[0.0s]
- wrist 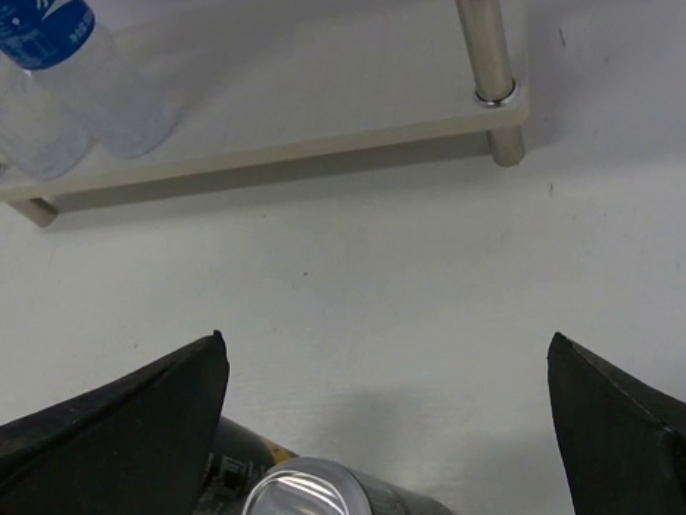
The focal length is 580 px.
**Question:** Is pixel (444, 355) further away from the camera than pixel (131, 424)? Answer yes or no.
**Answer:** yes

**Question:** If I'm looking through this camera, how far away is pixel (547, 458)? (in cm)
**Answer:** 31.7 centimetres

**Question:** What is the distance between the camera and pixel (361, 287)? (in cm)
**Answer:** 42.6 centimetres

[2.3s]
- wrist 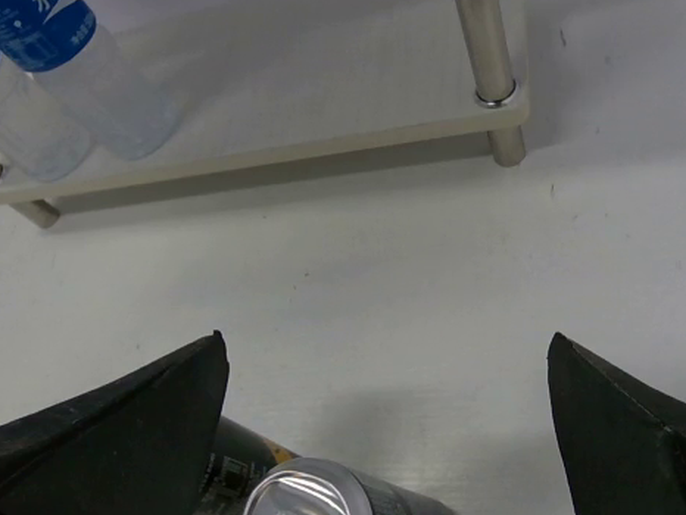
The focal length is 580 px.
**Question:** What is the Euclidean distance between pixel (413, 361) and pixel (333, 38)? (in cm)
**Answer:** 27.5 centimetres

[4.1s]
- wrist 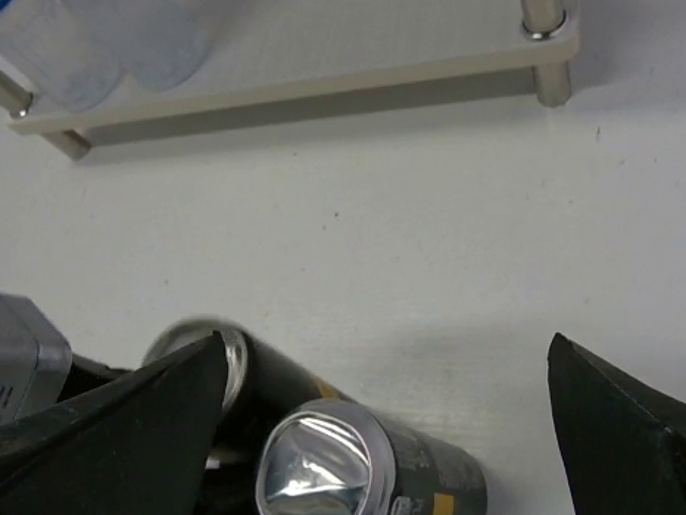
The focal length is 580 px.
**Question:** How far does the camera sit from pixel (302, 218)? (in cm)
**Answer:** 45.0 centimetres

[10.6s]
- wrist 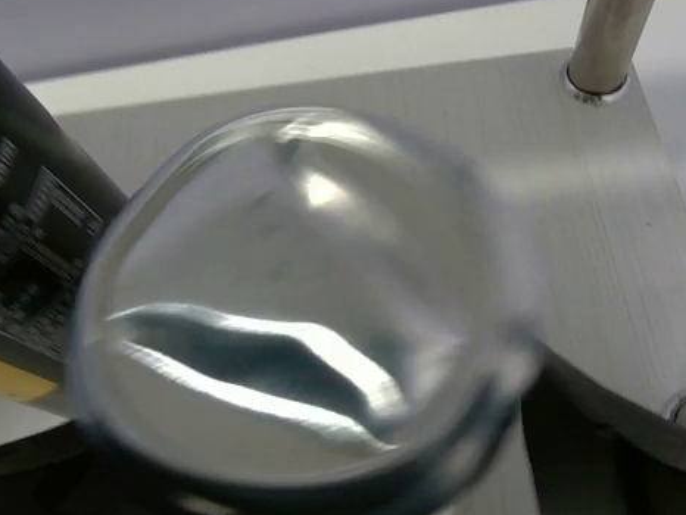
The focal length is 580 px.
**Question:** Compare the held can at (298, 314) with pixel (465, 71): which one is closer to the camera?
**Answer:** the held can at (298, 314)

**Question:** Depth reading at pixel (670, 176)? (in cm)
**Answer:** 22.7 centimetres

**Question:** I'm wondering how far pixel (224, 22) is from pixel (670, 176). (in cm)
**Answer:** 27.4 centimetres

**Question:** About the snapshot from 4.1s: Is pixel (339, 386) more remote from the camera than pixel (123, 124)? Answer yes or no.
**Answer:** no

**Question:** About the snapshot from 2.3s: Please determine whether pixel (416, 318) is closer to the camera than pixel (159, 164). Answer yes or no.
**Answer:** yes

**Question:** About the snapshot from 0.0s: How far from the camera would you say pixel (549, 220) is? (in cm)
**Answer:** 39.5 centimetres

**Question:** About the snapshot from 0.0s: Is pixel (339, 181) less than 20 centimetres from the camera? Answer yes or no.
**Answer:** no

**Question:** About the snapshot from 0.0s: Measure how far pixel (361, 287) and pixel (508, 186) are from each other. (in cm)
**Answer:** 13.2 centimetres

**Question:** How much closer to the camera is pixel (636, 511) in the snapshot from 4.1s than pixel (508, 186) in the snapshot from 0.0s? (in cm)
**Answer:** 33.8 centimetres

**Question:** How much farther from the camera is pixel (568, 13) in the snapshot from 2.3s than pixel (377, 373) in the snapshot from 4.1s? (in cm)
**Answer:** 12.3 centimetres

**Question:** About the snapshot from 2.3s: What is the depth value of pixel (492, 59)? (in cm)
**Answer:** 35.3 centimetres

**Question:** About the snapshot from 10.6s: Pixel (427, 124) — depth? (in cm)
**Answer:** 25.6 centimetres

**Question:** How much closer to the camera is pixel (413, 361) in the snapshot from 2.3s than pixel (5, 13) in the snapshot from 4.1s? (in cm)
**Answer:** 6.1 centimetres

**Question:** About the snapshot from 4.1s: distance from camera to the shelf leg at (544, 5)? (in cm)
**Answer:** 33.2 centimetres

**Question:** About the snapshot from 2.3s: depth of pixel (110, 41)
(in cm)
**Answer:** 44.7 centimetres

